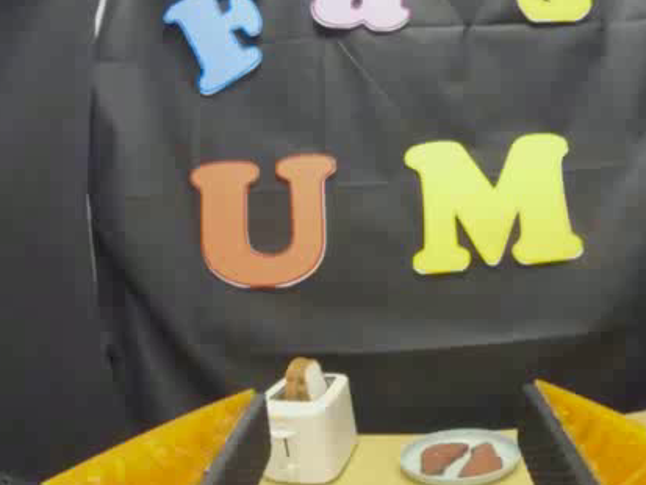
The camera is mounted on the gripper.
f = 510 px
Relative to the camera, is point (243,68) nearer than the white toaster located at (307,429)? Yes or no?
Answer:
No
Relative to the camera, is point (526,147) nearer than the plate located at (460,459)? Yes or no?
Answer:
No
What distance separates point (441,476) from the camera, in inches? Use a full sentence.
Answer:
The estimated depth of point (441,476) from the camera is 27.3 inches.
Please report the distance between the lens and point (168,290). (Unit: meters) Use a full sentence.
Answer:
Looking through the camera, point (168,290) is about 1.100 meters away.
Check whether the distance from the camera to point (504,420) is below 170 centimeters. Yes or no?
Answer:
Yes
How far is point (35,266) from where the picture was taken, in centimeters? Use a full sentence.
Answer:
From the viewpoint of this photo, point (35,266) is 98.2 centimeters away.
